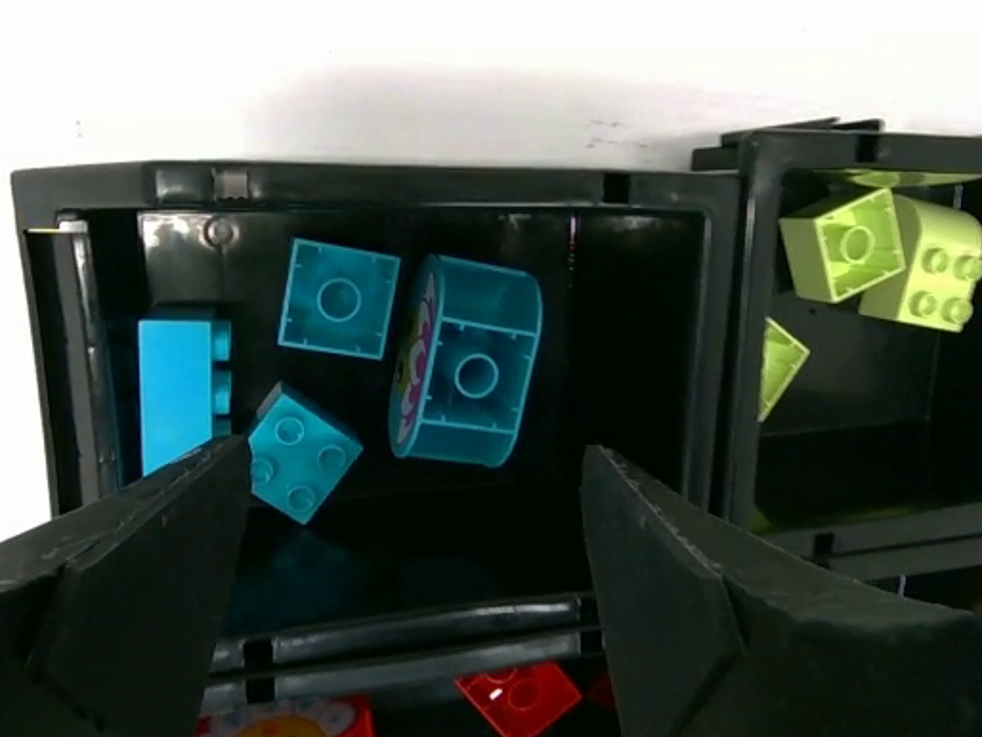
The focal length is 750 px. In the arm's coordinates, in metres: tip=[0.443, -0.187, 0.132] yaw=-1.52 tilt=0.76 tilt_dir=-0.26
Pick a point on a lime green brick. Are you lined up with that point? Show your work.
Lime green brick: at (843, 243)
Where the gripper would land if it went straight down: (337, 373)
Error right in the image ≈ 0.173 m
Error up in the image ≈ 0.043 m
Image right, in the arm's axes = (cos(yaw), sin(yaw)) = (cos(-1.52), sin(-1.52)) = (0.051, -0.999)
Image up, in the arm's axes = (-sin(yaw), cos(yaw)) = (0.999, 0.051)
Move = error right * image right + error up * image up = 0.173 * (0.051, -0.999) + 0.043 * (0.999, 0.051) = (0.052, -0.171) m
New position = tip + move = (0.443, -0.187) + (0.052, -0.171) = (0.495, -0.358) m
Length of the move = sqrt(0.052^2 + (-0.171)^2) = 0.179 m
Lined up (within 0.02 m)? 0.179 >= 0.02, so no
